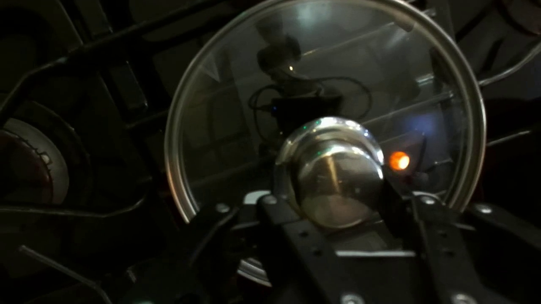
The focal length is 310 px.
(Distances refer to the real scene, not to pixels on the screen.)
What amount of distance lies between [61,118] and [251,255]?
0.674 ft

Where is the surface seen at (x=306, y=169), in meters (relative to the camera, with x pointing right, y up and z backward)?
(0.016, -0.008, -0.147)

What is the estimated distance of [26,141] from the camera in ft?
0.727

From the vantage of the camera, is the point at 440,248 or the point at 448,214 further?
the point at 448,214

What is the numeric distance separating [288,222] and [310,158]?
0.052 m

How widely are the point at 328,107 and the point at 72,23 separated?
0.174 metres

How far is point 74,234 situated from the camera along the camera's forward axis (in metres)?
0.260

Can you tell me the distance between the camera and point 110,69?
20.8 cm

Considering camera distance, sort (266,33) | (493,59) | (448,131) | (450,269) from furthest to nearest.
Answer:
1. (493,59)
2. (448,131)
3. (266,33)
4. (450,269)

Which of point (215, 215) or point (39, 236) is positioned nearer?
point (215, 215)

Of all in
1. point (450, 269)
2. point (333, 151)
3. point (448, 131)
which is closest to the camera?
point (450, 269)

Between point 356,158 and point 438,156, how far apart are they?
0.300ft

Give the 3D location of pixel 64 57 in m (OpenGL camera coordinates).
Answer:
(-0.123, 0.057, -0.183)

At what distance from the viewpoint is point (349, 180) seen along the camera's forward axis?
14.8 centimetres

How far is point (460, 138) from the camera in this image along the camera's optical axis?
0.632 ft

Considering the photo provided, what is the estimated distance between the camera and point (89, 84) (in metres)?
0.212

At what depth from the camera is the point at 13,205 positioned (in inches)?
7.93

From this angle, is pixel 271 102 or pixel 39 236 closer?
pixel 271 102

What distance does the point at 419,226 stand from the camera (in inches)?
3.91

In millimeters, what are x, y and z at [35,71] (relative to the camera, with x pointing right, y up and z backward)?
(-138, 47, -181)

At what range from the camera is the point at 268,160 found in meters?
0.202

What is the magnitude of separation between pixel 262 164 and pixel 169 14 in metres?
0.103

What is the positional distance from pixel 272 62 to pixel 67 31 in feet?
0.454
